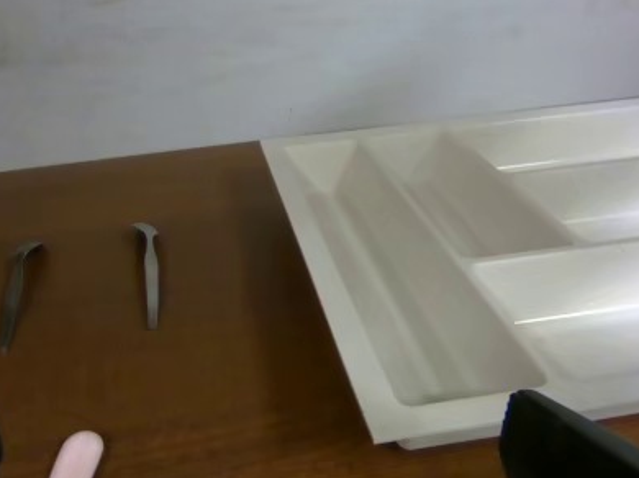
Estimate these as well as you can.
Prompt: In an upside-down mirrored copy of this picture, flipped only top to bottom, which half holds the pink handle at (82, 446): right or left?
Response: left

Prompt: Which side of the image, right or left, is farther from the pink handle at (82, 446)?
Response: right

